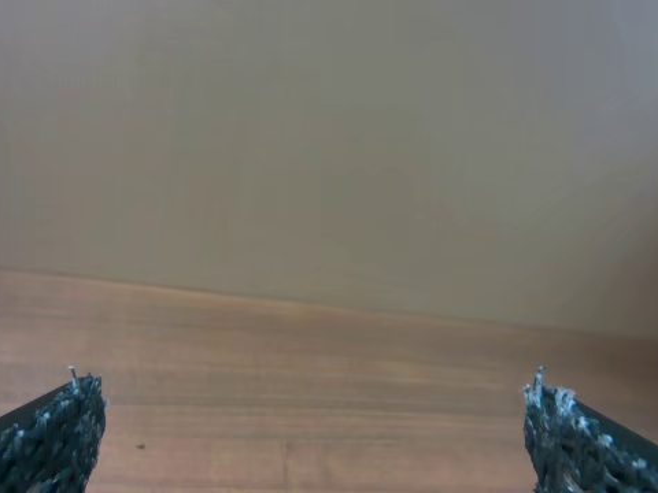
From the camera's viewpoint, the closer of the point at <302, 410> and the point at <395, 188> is the point at <302, 410>.
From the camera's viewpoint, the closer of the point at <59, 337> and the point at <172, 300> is the point at <59, 337>.
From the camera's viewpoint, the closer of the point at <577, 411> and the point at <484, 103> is the point at <577, 411>.
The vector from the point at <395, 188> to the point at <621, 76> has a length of 35.5 cm.
